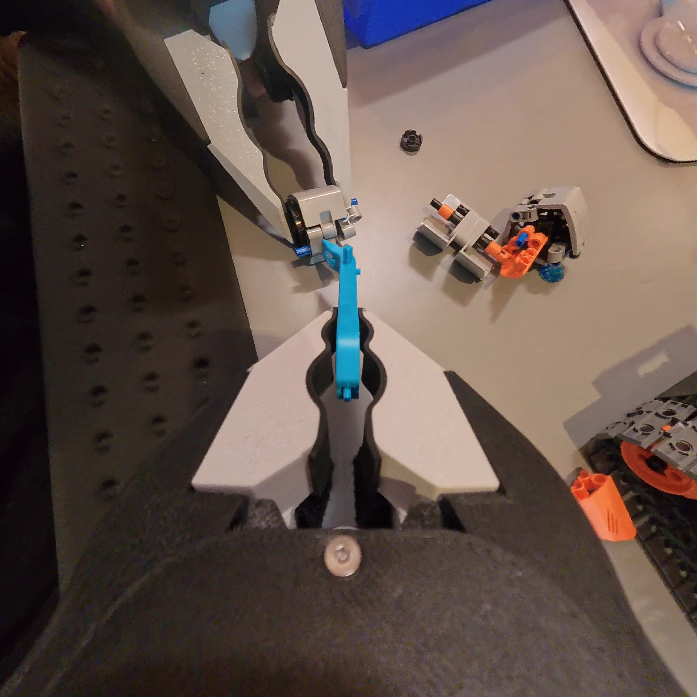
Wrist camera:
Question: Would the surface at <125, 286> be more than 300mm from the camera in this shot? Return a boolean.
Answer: False

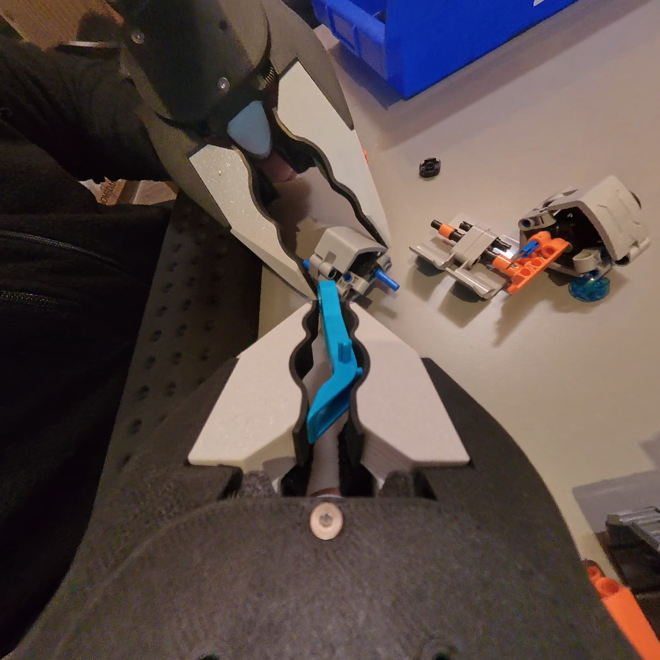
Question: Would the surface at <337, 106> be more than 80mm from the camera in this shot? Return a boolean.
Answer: True

